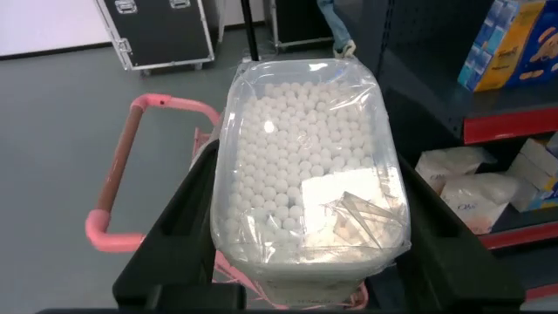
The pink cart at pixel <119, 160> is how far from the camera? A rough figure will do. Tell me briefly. It's 2 ft away.
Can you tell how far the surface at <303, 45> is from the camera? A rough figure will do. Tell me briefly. Its depth is about 8 ft.
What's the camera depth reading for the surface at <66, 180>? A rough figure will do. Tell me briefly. It's roughly 6 ft from the lens.
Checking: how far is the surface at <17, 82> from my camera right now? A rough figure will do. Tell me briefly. Somewhere near 8 ft.
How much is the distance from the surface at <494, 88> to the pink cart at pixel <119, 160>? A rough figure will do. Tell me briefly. Roughly 2 ft in a straight line.
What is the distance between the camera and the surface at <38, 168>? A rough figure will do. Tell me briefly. Around 6 ft.
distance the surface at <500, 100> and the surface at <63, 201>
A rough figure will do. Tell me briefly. They're about 6 ft apart.
